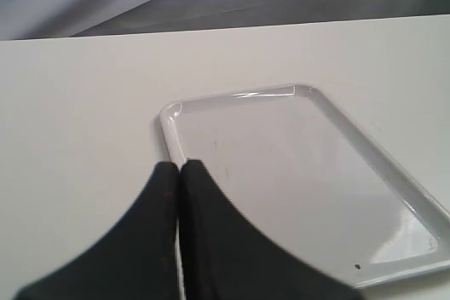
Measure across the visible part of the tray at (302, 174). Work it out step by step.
Actual size ≈ 26.3 cm
Edge pixels: (209, 96), (428, 271)
Size in the image = √((428 − 209)² + (271 − 96)²) = 280 px
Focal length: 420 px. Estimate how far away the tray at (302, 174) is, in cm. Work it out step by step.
Distance from the camera = focal length × actual size / size in the image = 420 × 26.3 / 280 = 39.5 cm
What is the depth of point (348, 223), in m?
0.333
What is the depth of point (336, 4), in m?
0.848
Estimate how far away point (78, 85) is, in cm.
53.1
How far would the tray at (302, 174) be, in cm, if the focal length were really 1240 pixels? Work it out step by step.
Distance from the camera = focal length × actual size / size in the image = 1240 × 26.3 / 280 = 116.5 cm
